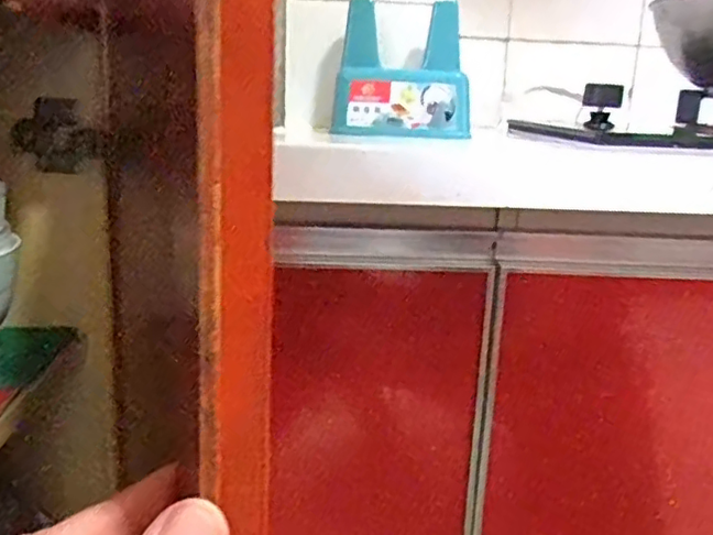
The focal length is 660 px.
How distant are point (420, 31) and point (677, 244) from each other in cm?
32.2

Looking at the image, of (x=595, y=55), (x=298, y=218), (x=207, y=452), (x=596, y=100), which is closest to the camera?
(x=207, y=452)

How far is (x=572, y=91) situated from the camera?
1006mm

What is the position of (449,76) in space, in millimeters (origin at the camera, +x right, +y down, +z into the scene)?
(82, -168, 577)

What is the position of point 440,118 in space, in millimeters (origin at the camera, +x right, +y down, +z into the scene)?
(75, -133, 584)

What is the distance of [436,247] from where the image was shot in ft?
1.95

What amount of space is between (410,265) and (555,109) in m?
0.50

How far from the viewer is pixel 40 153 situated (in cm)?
46.0

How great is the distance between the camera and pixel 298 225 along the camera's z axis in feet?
1.91

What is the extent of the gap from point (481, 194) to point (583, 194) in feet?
0.45

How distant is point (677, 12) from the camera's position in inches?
26.36

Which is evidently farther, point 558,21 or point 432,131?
point 558,21

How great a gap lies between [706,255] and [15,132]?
573mm

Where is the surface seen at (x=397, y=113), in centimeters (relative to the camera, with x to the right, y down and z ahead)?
(3.7, -13.7, 58.6)

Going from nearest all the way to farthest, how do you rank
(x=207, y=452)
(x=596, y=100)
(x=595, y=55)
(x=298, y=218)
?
1. (x=207, y=452)
2. (x=298, y=218)
3. (x=596, y=100)
4. (x=595, y=55)

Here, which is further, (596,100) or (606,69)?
(606,69)

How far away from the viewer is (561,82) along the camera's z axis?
1.01 m

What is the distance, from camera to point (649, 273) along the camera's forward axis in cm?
60.0

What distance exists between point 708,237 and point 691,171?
13.9 centimetres

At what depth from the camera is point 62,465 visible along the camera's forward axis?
1.520ft

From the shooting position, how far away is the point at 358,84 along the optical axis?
57.8 cm

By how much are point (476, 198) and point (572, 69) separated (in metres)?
0.27

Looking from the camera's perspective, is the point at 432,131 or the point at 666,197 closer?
the point at 432,131
